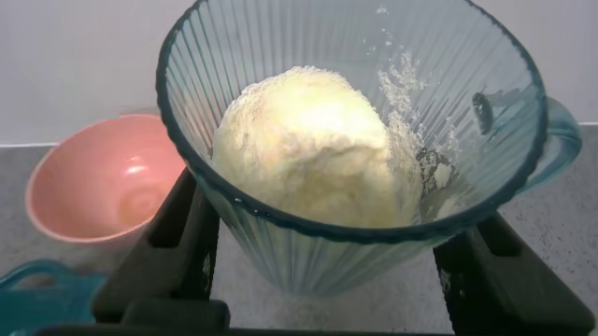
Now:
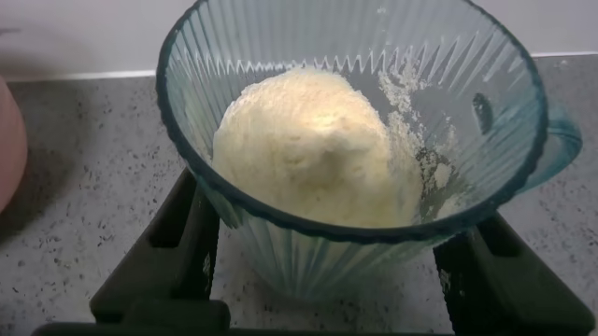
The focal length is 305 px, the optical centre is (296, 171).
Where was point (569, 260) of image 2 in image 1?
hidden
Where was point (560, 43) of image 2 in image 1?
hidden
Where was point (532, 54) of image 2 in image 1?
hidden
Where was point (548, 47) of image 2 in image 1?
hidden
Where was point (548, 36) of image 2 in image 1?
hidden
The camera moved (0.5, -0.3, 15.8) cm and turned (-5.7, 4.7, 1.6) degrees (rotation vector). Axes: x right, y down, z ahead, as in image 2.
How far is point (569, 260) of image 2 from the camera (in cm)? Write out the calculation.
In image 1: hidden, so can't triangulate
Depth by eye: about 18.3 cm
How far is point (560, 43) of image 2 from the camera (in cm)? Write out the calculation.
In image 1: hidden, so can't triangulate
Depth by eye: about 27.6 cm
